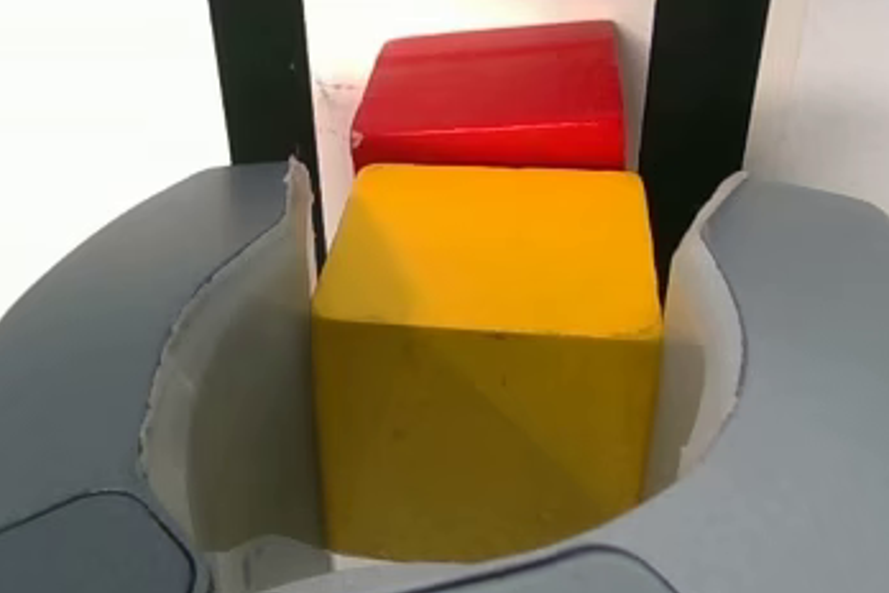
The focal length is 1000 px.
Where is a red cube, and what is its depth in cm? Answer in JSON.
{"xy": [496, 100], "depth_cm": 15.2}
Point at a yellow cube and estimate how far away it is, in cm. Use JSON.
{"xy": [484, 354], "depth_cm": 11.2}
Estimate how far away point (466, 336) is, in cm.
11.2
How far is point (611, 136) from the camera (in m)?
0.140
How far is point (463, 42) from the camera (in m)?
0.174
